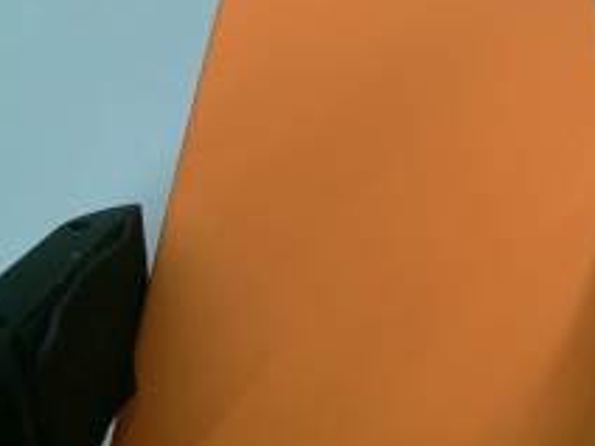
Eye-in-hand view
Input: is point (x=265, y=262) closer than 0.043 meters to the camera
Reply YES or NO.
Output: NO
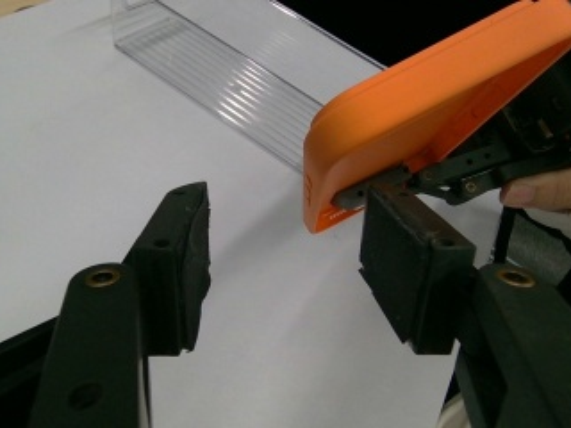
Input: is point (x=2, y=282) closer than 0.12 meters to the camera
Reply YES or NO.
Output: NO
